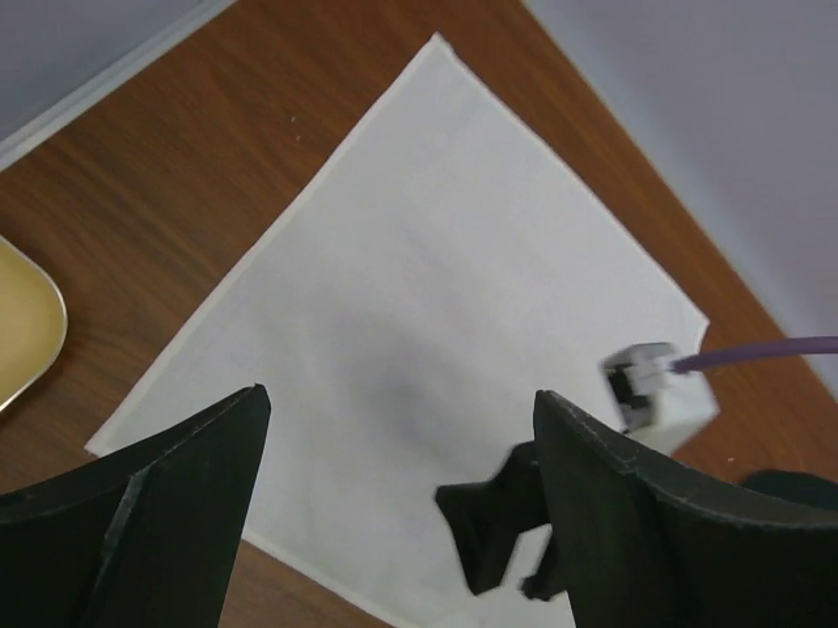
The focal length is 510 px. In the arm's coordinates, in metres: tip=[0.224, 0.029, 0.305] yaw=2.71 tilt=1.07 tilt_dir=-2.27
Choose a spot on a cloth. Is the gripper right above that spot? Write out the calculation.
Cloth: at (447, 278)
Where the gripper would land: (250, 403)
Offset right in the picture: about 0.179 m
Offset up in the picture: about 0.123 m
Picture right, in the arm's axes = (cos(yaw), sin(yaw)) = (cos(2.71), sin(2.71)) = (-0.908, 0.418)
Picture up, in the arm's axes = (-sin(yaw), cos(yaw)) = (-0.418, -0.908)
Move = offset right * picture right + offset up * picture up = 0.179 * (-0.908, 0.418) + 0.123 * (-0.418, -0.908) = (-0.214, -0.037) m
New position = tip + move = (0.224, 0.029) + (-0.214, -0.037) = (0.010, -0.008) m
Distance to move = sqrt((-0.214)^2 + (-0.037)^2) = 0.217 m
Lined up (within 0.02 m)? 0.217 >= 0.02, so no
